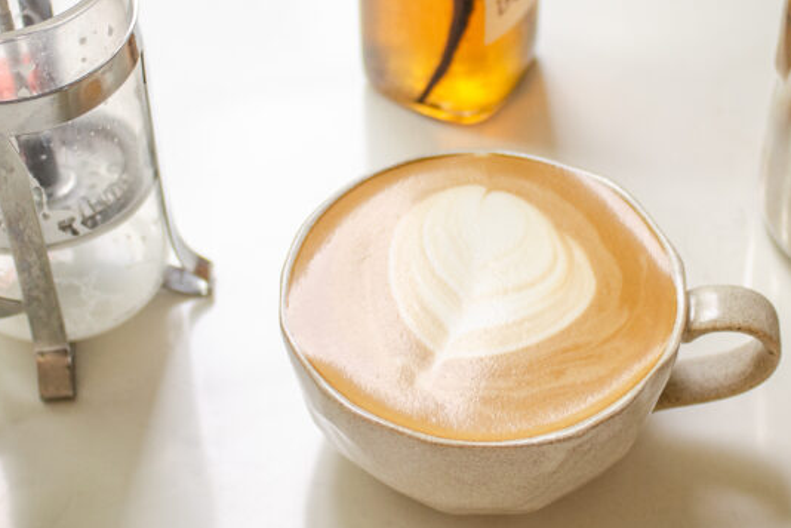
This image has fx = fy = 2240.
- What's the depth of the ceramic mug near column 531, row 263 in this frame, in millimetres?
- 612 millimetres
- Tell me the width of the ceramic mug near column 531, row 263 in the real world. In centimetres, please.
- 9 centimetres
